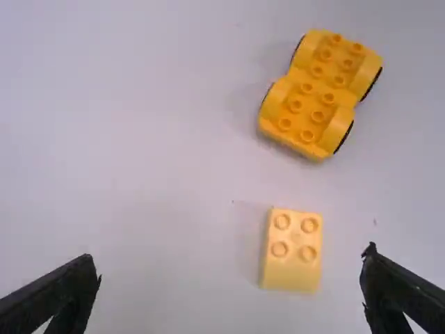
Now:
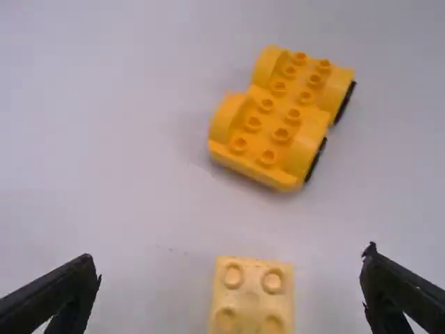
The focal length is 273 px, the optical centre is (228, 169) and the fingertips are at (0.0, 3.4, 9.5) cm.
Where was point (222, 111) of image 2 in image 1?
[274, 97]
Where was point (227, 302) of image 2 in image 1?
[279, 238]
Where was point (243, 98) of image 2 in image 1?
[289, 85]
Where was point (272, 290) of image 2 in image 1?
[309, 230]
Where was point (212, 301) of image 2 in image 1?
[269, 237]
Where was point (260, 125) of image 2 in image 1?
[301, 107]
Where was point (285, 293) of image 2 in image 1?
[317, 232]
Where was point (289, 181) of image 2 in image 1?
[322, 155]
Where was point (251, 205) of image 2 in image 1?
[290, 169]
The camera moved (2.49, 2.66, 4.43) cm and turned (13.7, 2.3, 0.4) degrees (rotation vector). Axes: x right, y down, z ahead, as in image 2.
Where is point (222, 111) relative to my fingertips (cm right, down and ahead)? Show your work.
In image 1: (274, 97)
Lens distortion: small
Corrected for the turn = (274, 97) rotated by (-13.7, -2.3, -0.4) degrees = (261, 164)
Parallax in y = 164 − 111 = 53 px
Pixels from centre = 164 − 169 = -5 px
Depth = (focal length × move down − pixels from centre × move ahead) / parallax = (273 × 2.66 − (-5) × 4.43) / 53 = (726.18 − (-22.15)) / 53 = 748.33 / 53 = 14.1 cm
Right of the camera = (x − centre x) × depth / focal length = (222 − 228) × 14.1 / 273 = -0.3 cm
Down from the camera = (y − centre y) × depth / focal length = (111 − 169) × 14.1 / 273 = -3.0 cm
From the fingertips = (right, down, depth) − fingertips = (-0.3, -3.0, 14.1) − (0.0, 3.4, 9.5) = (-0.3, -6.4, 4.6) cm
Between the fingers? no
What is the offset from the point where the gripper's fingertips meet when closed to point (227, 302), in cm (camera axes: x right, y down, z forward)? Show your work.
In image 1: (279, 238)
Lens distortion: small
Corrected for the turn = (279, 238) rotated by (-13.7, -2.3, -0.4) degrees = (273, 312)
Parallax in x = 273 − 227 = 46 px
Pixels from centre = 273 − 228 = 45 px
Depth = (focal length × move right − pixels from centre × move ahead) / parallax = (273 × 2.49 − 45 × 4.43) / 46 = (679.77 − 199.35) / 46 = 480.42 / 46 = 10.4 cm
Right of the camera = (x − centre x) × depth / focal length = (227 − 228) × 10.4 / 273 = 0.0 cm
Down from the camera = (y − centre y) × depth / focal length = (302 − 169) × 10.4 / 273 = 5.1 cm
From the fingertips = (right, down, depth) − fingertips = (0.0, 5.1, 10.4) − (0.0, 3.4, 9.5) = (0.0, 1.7, 0.9) cm
Between the fingers? no
